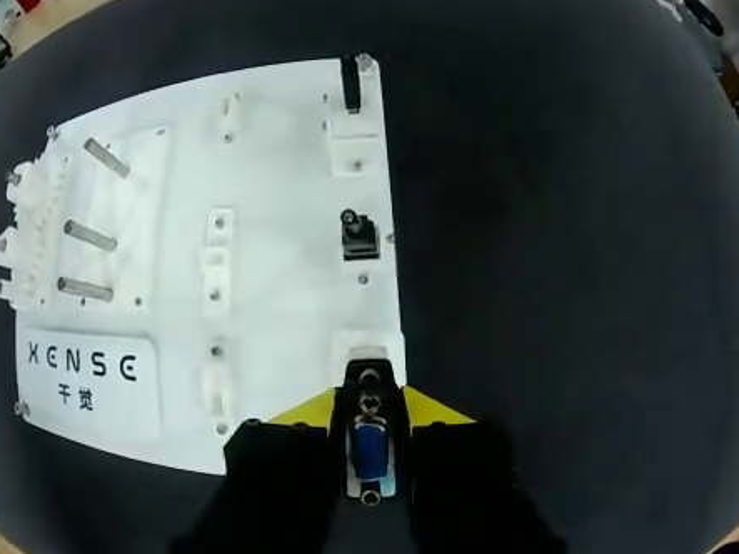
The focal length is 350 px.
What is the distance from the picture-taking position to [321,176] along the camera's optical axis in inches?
7.35

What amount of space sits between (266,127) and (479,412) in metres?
0.202

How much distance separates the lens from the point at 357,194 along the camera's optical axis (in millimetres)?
183

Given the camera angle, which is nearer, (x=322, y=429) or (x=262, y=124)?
(x=322, y=429)

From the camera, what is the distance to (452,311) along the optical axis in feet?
0.581

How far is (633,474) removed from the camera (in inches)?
6.09

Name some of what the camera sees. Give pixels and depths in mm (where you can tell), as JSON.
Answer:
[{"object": "socket block", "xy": [369, 354]}, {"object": "multi-pin plug", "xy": [369, 449], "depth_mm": 86}]

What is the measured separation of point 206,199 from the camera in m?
0.186

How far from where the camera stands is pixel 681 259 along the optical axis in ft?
0.590

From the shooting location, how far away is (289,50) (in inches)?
8.36

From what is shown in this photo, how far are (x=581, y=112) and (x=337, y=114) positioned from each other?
0.175 m

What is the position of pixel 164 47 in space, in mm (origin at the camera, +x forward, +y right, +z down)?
(220, -182, -197)

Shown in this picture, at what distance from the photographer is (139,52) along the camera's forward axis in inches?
8.69

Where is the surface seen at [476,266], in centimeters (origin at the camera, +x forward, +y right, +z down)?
(18.2, 5.6, -0.6)

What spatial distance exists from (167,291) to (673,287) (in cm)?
32.2

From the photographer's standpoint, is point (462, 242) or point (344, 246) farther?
point (462, 242)

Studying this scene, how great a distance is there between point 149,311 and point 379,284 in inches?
5.23

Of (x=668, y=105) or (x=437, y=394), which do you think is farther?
(x=668, y=105)
